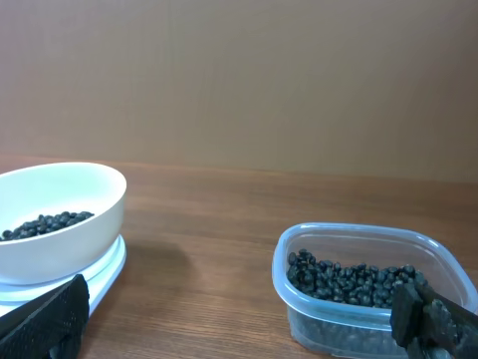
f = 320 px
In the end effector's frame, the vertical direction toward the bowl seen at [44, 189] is down.
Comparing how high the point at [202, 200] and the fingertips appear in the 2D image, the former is higher.
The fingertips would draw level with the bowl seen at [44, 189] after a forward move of 28 cm.
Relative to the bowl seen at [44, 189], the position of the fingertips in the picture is lower.
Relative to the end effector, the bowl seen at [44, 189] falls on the left.
